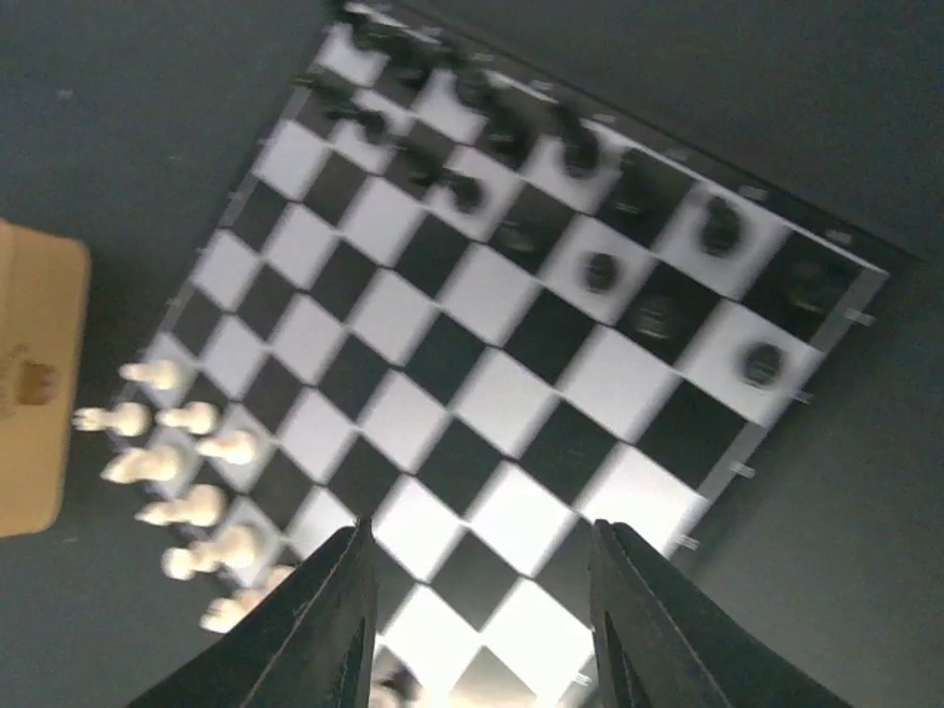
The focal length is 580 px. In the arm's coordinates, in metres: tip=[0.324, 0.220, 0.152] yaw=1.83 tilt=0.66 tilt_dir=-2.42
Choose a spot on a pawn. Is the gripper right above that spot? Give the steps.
Pawn: pixel (126, 421)
Where the gripper would land: (595, 486)
Gap right in the image ~ -0.234 m
Gap up in the image ~ 0.027 m
Image right, in the arm's axes = (cos(yaw), sin(yaw)) = (cos(1.83), sin(1.83)) = (-0.256, 0.967)
Image up, in the arm's axes = (-sin(yaw), cos(yaw)) = (-0.967, -0.256)
Move = gap right * image right + gap up * image up = -0.234 * (-0.256, 0.967) + 0.027 * (-0.967, -0.256) = (0.034, -0.233) m
New position = tip + move = (0.324, 0.220) + (0.034, -0.233) = (0.358, -0.013) m
Length of the move = sqrt(0.034**2 + (-0.233)**2) = 0.235 m
Lined up (within 0.02 m)? 0.235 >= 0.02, so no
